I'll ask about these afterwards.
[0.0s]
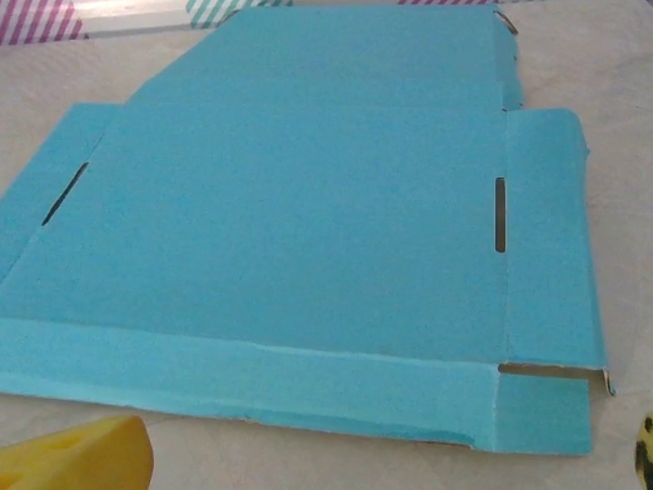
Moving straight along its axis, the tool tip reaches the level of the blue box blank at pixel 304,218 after 12.2 cm.
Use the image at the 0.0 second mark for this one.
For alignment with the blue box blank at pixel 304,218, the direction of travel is left.
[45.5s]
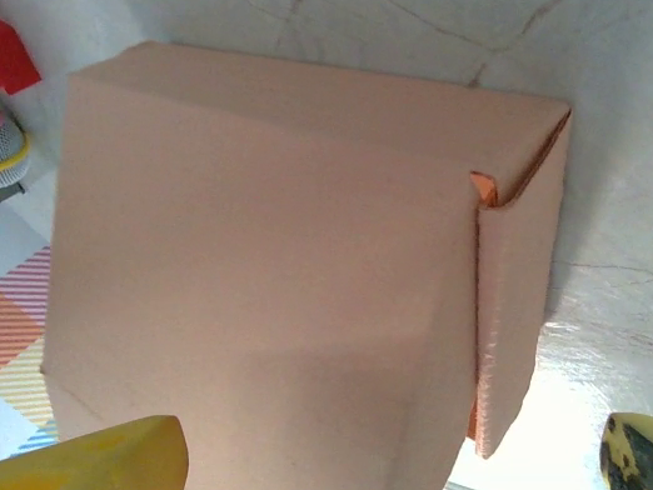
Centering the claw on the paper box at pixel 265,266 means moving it 3.0 cm left and 1.8 cm up.
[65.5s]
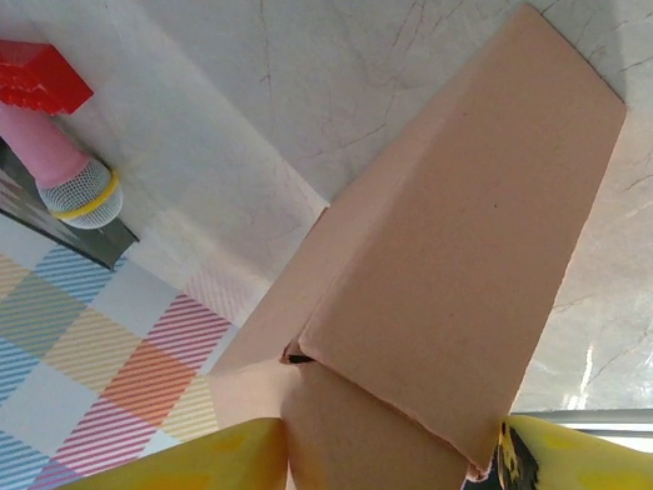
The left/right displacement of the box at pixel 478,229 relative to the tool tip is 1.7 cm right.
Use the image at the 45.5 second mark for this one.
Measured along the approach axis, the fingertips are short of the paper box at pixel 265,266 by 3.6 cm.
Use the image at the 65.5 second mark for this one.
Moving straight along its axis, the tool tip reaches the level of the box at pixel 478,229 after 2.3 cm.
